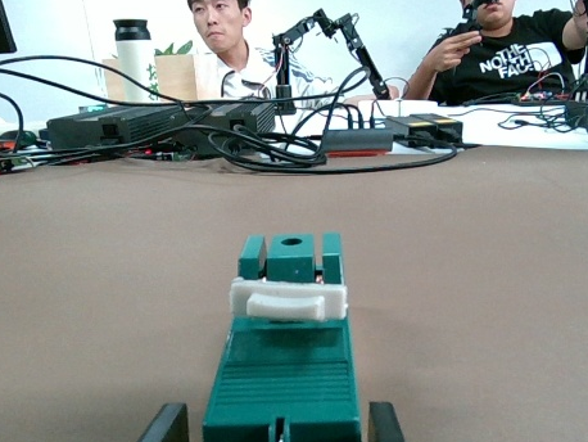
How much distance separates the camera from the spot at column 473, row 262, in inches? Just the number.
11.6
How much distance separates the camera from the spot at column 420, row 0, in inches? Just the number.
102.2
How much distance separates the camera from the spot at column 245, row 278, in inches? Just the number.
7.6
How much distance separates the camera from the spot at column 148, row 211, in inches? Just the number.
17.5
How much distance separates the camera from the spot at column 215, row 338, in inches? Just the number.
9.0
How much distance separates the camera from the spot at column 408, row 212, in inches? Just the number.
15.7
